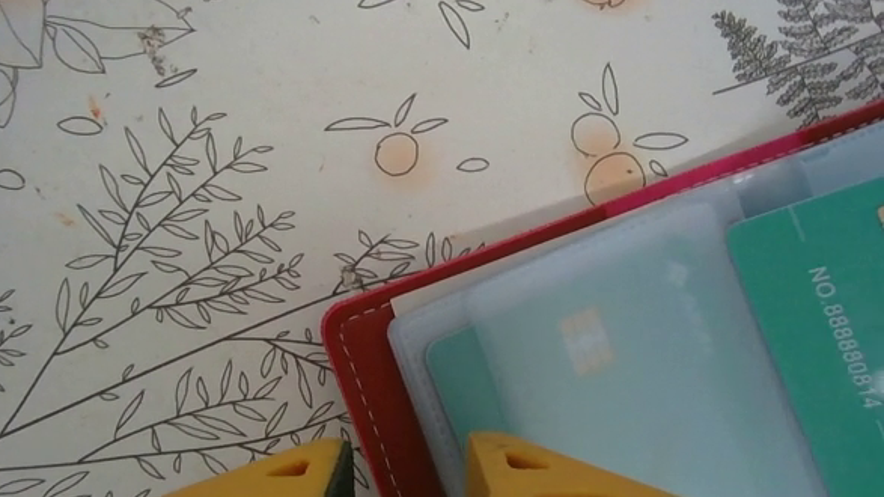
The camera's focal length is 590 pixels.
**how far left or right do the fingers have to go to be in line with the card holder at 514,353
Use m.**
right: 0.018 meters

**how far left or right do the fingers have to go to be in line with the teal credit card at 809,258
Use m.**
right: 0.072 meters

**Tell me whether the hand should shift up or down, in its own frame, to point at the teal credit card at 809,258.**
up

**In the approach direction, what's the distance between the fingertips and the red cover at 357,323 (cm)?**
2.2 centimeters

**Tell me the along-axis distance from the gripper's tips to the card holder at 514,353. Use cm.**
1.3 centimeters

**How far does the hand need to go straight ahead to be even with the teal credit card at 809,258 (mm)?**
25 millimeters

